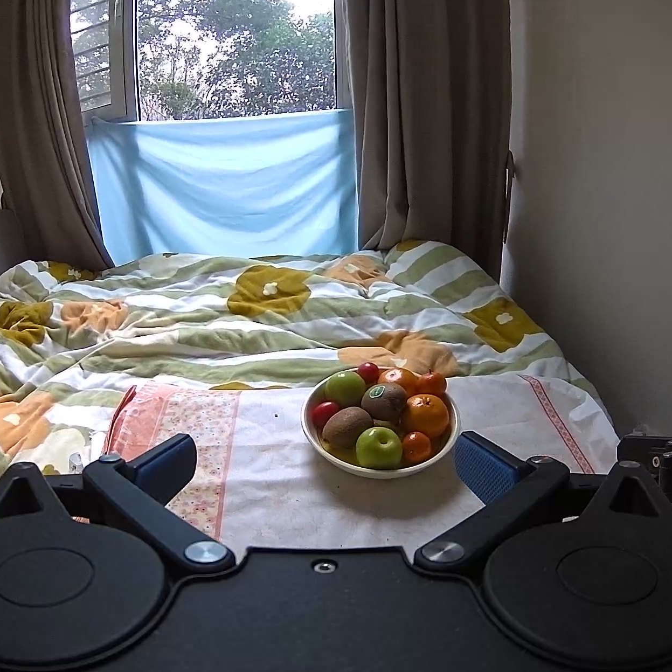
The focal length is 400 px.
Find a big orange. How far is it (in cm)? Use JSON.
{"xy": [425, 413], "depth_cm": 46.6}
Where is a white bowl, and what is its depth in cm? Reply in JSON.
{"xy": [317, 395], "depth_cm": 53.4}
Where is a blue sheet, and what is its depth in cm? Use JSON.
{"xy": [233, 186], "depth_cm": 157.8}
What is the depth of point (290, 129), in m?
1.471
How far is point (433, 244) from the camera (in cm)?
133.5
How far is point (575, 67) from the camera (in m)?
0.845
